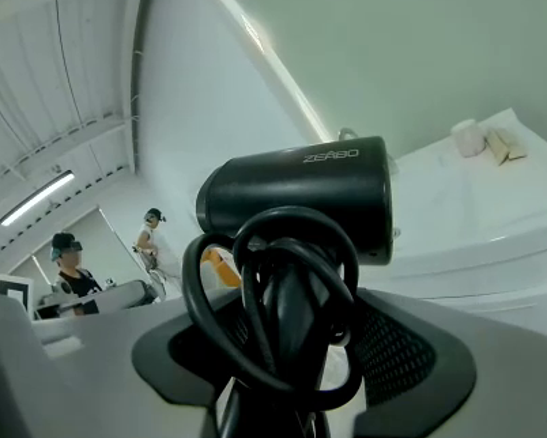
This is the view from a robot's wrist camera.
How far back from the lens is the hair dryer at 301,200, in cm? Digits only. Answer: 11.3
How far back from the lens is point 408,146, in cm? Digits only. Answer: 71.2
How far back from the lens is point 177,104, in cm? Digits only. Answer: 145.6
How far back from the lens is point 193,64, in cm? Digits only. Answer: 107.3
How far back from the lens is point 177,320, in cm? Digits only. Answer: 7.7
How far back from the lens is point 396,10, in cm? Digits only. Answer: 41.9
